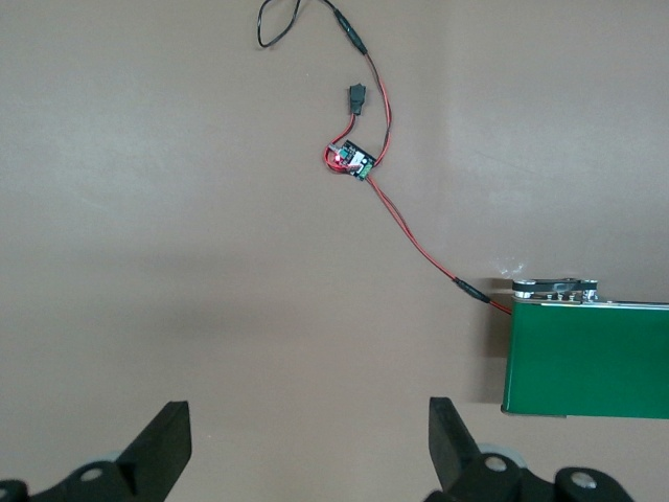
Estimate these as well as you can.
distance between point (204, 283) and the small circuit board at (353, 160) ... 10.8 in
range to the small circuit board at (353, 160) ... 21.5 in
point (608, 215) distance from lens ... 22.1 in
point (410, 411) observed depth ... 23.8 in
